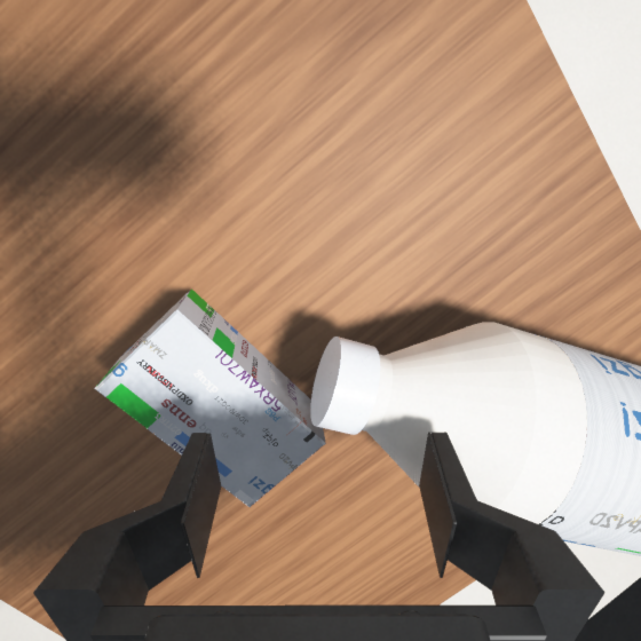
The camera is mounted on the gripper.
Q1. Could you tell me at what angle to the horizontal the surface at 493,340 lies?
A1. approx. 82 deg

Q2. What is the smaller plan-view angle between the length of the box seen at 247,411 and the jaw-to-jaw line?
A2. approx. 49 deg

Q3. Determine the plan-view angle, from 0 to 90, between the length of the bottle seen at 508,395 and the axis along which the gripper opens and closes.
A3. approx. 19 deg

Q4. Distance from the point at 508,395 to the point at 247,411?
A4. approx. 8.4 cm

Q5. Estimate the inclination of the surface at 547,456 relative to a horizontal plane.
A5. approx. 15 deg

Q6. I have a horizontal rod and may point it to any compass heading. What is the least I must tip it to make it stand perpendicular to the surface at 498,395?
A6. approx. 41 deg

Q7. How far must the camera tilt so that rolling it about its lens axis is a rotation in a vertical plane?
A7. approx. 70 deg

